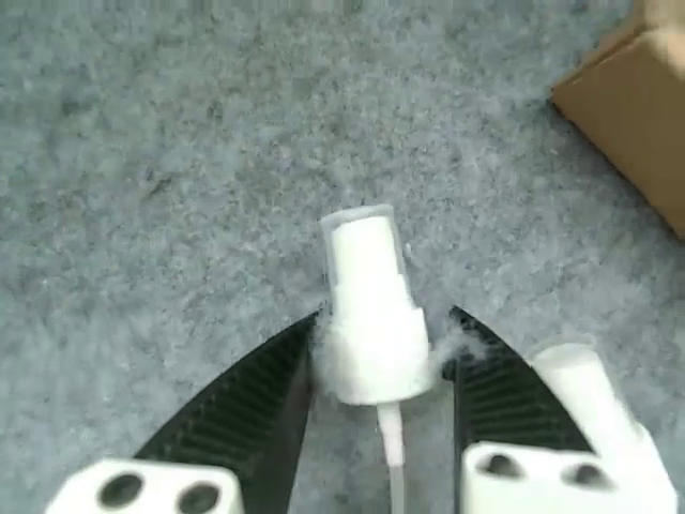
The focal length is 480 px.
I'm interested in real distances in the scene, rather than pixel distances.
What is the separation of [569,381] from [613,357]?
25mm

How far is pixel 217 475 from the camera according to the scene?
0.246ft

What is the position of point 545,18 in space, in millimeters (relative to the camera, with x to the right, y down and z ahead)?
(53, -62, 125)

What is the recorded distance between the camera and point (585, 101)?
112mm

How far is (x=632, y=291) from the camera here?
12.7 centimetres

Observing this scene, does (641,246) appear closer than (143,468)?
No

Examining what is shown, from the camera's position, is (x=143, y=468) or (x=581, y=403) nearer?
(x=143, y=468)

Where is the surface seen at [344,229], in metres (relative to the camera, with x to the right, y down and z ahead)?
(0.000, -0.006, 0.107)

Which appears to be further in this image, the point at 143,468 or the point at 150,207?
the point at 150,207

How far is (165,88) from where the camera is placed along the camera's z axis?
11.8 cm

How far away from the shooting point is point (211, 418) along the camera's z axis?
0.306 ft

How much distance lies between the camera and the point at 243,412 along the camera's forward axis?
0.096 meters

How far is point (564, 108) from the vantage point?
0.396ft

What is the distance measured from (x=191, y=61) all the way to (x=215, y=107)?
1.3 centimetres

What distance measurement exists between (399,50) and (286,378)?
8.5cm

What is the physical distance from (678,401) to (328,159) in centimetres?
11.2

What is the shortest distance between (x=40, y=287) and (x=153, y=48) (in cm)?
6.4

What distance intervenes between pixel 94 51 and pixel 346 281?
0.271 ft

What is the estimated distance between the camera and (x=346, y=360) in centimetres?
10.5

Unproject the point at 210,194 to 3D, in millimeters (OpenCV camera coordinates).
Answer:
(-32, -15, 119)

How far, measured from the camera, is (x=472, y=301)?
12.4cm
